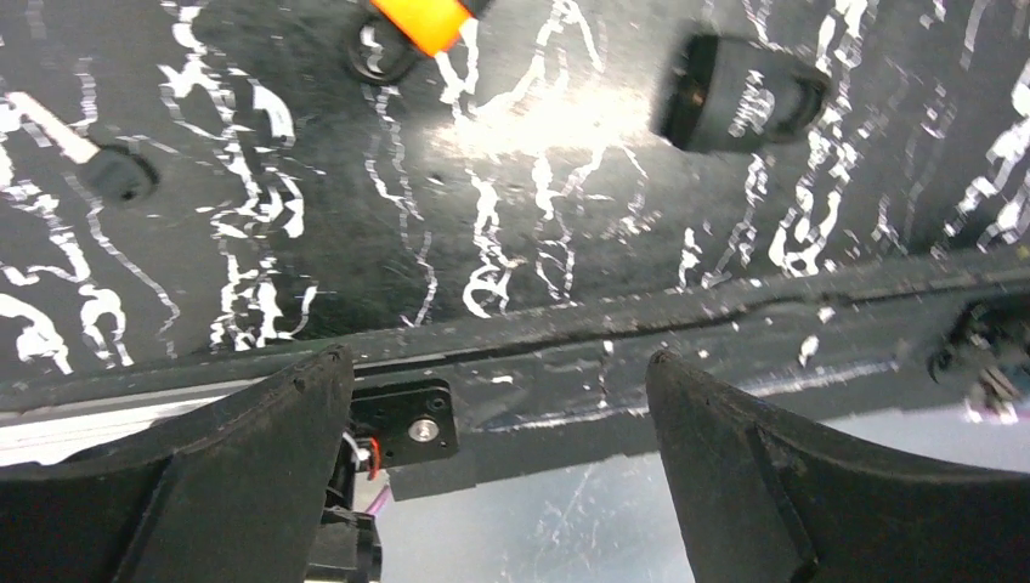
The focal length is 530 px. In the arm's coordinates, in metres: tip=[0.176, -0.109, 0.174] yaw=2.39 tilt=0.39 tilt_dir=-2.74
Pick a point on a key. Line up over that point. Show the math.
Key: pixel (115, 173)
Going straight down, the gripper lands at: (452, 182)
Error right in the picture ≈ -0.166 m
Error up in the picture ≈ 0.013 m
Picture right, in the arm's axes = (cos(yaw), sin(yaw)) = (cos(2.39), sin(2.39)) = (-0.731, 0.683)
Picture up, in the arm's axes = (-sin(yaw), cos(yaw)) = (-0.683, -0.731)
Move = error right × picture right + error up × picture up = -0.166 × (-0.731, 0.683) + 0.013 × (-0.683, -0.731) = (0.112, -0.123) m
Goal = tip + move = (0.176, -0.109) + (0.112, -0.123) = (0.288, -0.232) m
Distance to move = √(0.112² + (-0.123)²) = 0.166 m
Lined up before moving (within 0.02 m)? 0.166 ≥ 0.02, so no
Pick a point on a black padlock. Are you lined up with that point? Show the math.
Black padlock: pixel (745, 96)
Going straight down, the gripper lands at: (452, 182)
Error right in the picture ≈ 0.147 m
Error up in the picture ≈ 0.047 m
Picture right, in the arm's axes = (cos(yaw), sin(yaw)) = (cos(2.39), sin(2.39)) = (-0.731, 0.683)
Picture up, in the arm's axes = (-sin(yaw), cos(yaw)) = (-0.683, -0.731)
Move = error right × picture right + error up × picture up = 0.147 × (-0.731, 0.683) + 0.047 × (-0.683, -0.731) = (-0.140, 0.066) m
Goal = tip + move = (0.176, -0.109) + (-0.140, 0.066) = (0.036, -0.043) m
Distance to move = √((-0.140)² + 0.066²) = 0.155 m
Lined up (within 0.02 m)? 0.155 ≥ 0.02, so no
